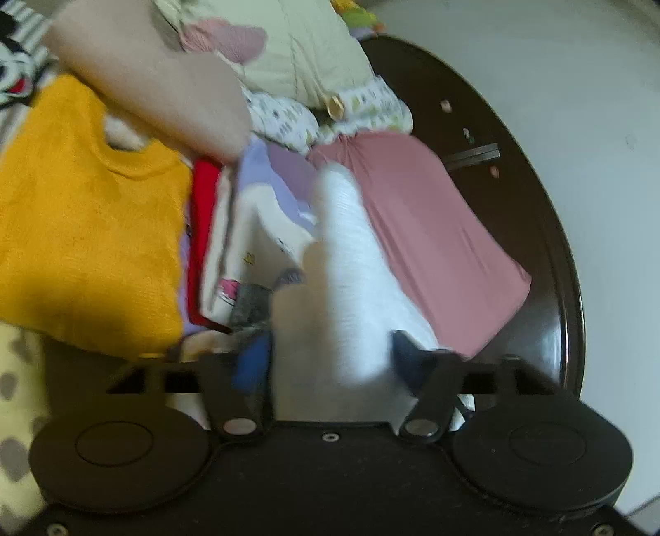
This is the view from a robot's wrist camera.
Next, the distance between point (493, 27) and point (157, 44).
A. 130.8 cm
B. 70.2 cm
A
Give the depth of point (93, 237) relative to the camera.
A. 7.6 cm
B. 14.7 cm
B
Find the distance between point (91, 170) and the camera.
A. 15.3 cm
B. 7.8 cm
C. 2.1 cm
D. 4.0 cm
A
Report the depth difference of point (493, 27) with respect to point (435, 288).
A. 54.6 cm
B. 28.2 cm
B
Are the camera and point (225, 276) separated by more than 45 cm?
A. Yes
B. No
B
